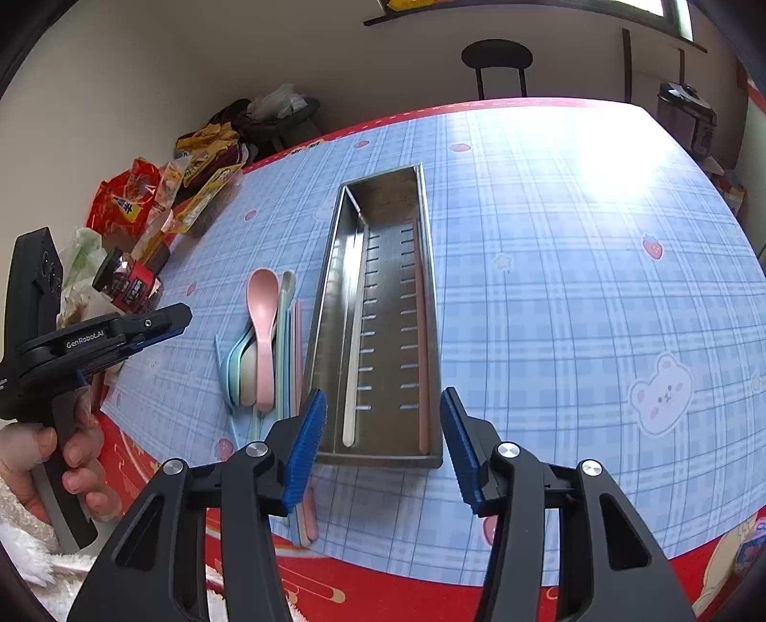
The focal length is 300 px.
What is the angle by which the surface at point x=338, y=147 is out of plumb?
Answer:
~90°
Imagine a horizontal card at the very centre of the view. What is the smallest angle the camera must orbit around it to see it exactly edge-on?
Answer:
~54°
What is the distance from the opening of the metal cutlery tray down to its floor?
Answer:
~0.040 m
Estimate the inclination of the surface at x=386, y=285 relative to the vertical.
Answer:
~89°
